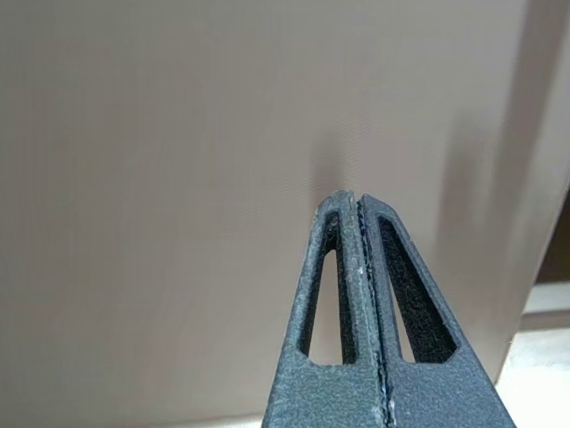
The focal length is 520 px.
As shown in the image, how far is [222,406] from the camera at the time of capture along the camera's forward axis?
800mm

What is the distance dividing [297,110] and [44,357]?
0.496 m

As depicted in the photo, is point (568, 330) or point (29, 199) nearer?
point (29, 199)

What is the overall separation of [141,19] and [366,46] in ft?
0.519

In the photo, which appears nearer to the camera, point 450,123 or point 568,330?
point 450,123

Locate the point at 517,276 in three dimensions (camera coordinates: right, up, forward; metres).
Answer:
(0.266, -0.072, 0.576)

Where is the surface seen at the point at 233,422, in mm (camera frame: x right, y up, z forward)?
(-85, -344, 837)

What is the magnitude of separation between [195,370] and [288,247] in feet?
0.940

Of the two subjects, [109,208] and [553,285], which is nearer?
[109,208]

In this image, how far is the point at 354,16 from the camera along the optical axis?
14.13 inches

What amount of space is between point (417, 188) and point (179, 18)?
25.3 cm

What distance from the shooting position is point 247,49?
1.234 feet

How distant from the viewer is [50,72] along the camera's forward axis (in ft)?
1.267

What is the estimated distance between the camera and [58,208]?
19.03 inches

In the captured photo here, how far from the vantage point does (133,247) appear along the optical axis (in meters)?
0.526

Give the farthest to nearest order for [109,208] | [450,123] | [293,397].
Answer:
[109,208]
[450,123]
[293,397]

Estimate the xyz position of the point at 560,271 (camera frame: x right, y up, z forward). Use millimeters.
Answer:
(482, -102, 875)

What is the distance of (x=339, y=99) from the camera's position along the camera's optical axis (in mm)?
407

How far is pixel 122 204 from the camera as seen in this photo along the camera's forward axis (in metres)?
0.482

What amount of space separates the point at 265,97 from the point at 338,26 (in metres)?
0.078

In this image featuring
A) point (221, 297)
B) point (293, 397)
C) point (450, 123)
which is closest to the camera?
point (293, 397)

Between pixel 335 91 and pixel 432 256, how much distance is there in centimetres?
23.2

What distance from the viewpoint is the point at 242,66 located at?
0.385 metres
